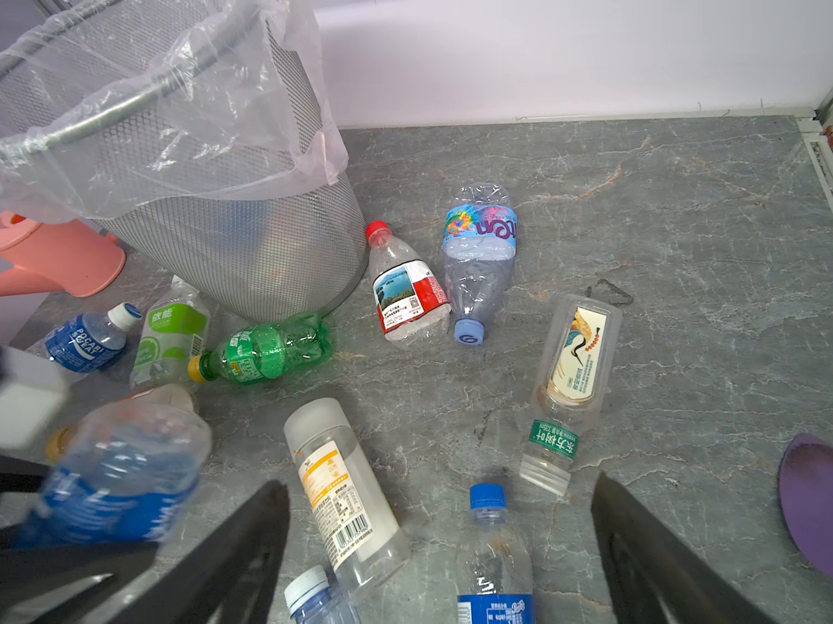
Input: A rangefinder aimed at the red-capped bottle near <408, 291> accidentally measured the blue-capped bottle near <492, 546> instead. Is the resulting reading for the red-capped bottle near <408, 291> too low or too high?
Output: too low
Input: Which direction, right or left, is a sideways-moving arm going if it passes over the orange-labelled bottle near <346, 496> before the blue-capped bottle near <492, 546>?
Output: right
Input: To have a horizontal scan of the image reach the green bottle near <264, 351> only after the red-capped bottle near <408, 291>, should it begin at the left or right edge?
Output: right
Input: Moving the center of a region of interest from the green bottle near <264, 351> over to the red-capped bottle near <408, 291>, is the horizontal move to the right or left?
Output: right
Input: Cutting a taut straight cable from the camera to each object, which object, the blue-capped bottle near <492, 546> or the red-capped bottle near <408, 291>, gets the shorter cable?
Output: the blue-capped bottle
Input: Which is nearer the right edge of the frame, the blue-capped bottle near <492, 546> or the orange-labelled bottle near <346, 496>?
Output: the blue-capped bottle
